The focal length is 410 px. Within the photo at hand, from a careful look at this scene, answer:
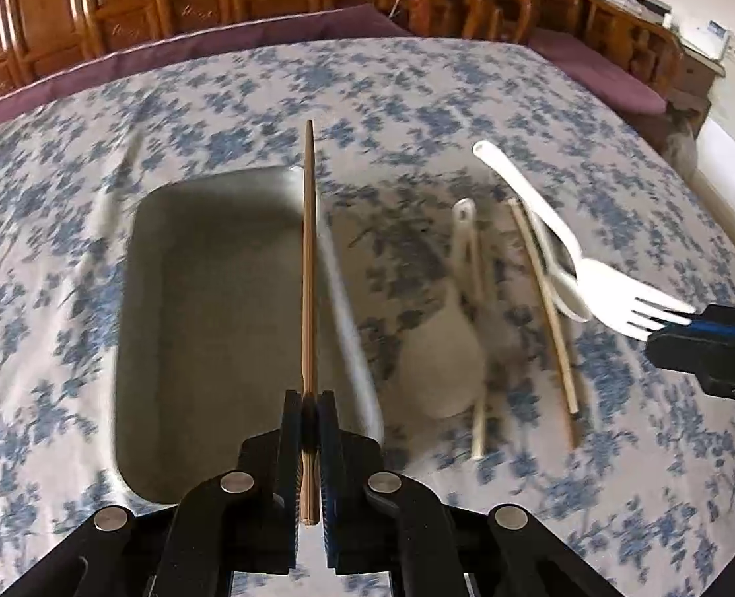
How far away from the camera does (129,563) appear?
0.05 m

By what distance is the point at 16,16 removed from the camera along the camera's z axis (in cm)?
64.1

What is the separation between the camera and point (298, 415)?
0.343 ft

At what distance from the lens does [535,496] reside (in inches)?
8.07

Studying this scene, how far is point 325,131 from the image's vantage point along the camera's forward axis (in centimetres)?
39.0

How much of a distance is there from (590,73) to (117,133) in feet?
3.62

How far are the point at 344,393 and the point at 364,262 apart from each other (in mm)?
102

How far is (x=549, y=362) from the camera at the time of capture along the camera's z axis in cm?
25.8

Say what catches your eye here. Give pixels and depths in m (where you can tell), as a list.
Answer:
- white fork (609, 292): 0.120 m
- brown chopstick (309, 249)
- grey tray (205, 329): 0.249 m
- spoon (448, 356): 0.237 m

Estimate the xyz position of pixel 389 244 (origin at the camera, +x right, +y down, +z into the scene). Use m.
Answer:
(0.017, -0.041, 0.306)

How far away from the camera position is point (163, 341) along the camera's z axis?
0.785 feet

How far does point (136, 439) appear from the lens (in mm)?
171

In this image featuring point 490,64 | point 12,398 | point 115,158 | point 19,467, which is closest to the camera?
point 19,467

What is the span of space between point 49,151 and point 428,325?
19.17 inches

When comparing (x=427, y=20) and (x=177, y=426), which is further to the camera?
(x=427, y=20)

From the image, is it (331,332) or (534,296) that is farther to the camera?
(534,296)

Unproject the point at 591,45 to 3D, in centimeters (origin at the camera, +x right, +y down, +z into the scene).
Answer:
(89.6, -94.6, 115.8)

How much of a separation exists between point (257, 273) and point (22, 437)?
0.680 ft
